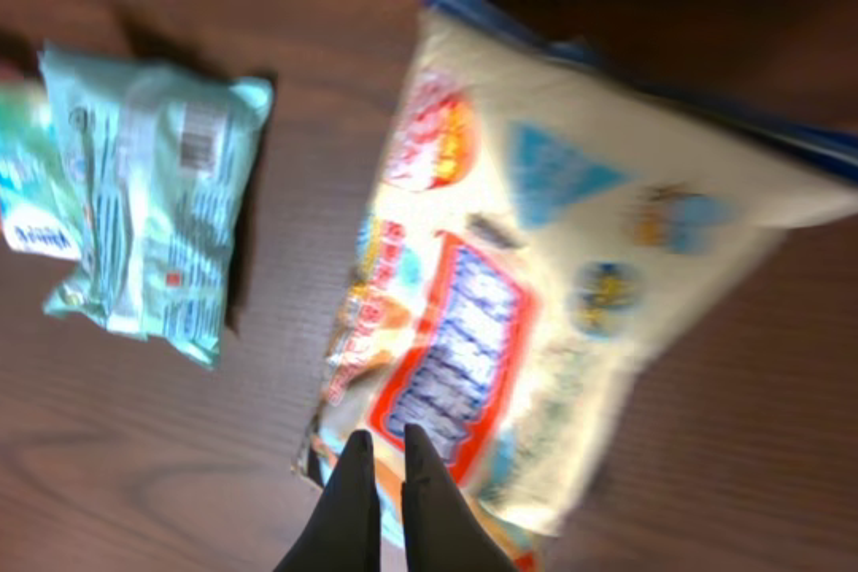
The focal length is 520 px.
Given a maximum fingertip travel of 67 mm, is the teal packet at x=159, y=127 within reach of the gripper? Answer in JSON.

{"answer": false}

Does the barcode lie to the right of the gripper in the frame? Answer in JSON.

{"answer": false}

